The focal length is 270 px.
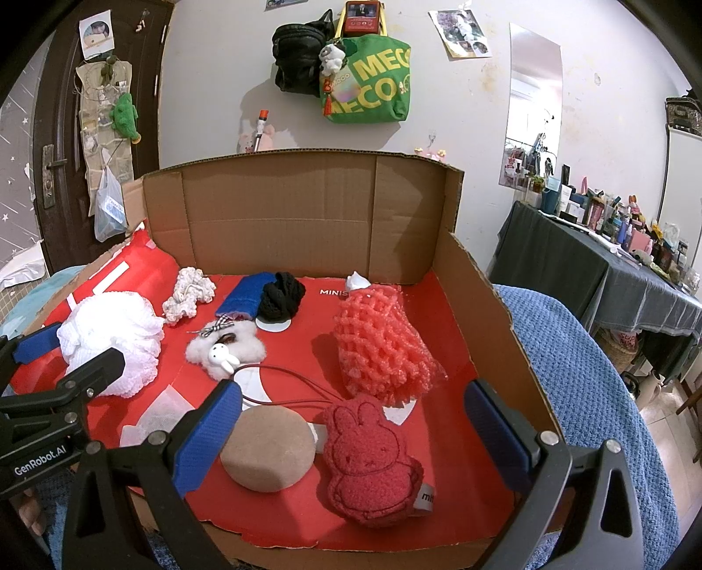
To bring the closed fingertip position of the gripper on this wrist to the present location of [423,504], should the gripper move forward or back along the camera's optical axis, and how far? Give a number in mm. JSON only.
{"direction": "back", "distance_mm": 34}

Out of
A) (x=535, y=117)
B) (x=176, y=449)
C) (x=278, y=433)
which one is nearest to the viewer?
(x=176, y=449)

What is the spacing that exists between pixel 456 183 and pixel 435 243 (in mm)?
73

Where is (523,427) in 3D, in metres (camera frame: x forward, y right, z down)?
(0.067, 0.055, 0.040)

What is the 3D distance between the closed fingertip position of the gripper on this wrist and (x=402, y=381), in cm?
2.7

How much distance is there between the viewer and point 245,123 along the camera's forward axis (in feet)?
3.120

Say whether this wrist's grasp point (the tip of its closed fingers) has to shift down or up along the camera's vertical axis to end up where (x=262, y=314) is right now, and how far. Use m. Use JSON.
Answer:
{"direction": "up", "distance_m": 0.028}

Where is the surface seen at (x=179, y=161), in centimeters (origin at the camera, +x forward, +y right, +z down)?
(106.2, -91.2, -75.8)

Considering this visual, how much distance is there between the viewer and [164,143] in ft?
3.278

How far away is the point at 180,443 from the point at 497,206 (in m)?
1.303

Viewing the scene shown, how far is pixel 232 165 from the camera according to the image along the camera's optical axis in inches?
8.88

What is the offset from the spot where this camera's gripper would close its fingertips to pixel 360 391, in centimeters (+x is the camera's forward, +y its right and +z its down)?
(2.2, 0.4, 1.5)

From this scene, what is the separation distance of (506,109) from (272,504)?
1.352 metres

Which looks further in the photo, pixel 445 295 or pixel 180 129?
pixel 180 129

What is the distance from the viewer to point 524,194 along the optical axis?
95.7cm

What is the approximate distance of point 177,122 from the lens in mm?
935

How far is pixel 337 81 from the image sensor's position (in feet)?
2.328

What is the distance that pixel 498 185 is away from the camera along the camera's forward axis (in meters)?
0.984

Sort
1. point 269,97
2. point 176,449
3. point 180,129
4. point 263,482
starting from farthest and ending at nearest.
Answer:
point 180,129 → point 269,97 → point 263,482 → point 176,449

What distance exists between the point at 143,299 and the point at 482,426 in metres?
0.235

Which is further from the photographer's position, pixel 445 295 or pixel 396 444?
pixel 445 295

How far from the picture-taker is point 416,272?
280 millimetres

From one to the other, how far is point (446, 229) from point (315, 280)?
0.480ft

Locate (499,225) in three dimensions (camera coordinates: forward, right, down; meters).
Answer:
(1.083, 0.688, -0.371)

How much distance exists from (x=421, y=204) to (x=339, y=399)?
19.0 cm

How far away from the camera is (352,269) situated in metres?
0.285
